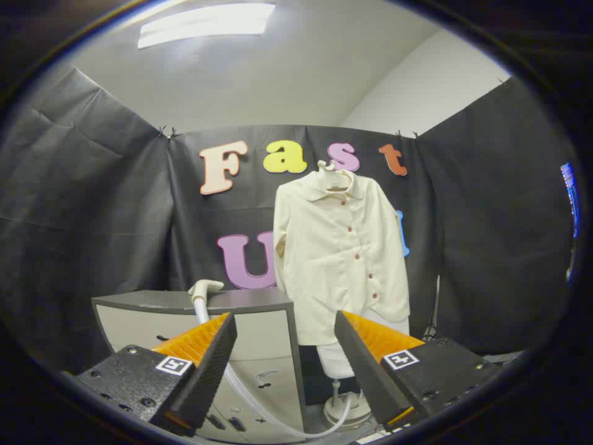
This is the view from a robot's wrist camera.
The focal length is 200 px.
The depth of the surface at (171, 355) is 3in.
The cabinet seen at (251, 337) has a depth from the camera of 14in.
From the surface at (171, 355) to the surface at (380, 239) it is 25in.
